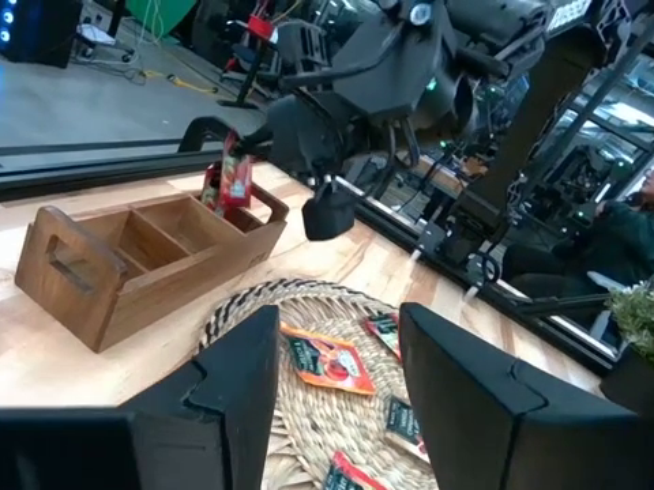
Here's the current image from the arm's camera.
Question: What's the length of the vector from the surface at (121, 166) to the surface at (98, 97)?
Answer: Straight line: 323.3 cm.

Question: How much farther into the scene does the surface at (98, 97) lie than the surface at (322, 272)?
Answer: My estimate is 262.8 cm.

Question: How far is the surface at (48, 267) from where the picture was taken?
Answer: Depth: 26.8 cm.

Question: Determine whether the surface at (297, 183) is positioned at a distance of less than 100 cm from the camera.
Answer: Yes

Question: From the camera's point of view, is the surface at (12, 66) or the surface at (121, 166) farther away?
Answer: The surface at (12, 66) is the more distant one.

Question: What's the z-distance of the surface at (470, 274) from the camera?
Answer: Around 73.4 cm.

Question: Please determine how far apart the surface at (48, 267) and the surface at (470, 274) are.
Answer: I get 62.2 cm.

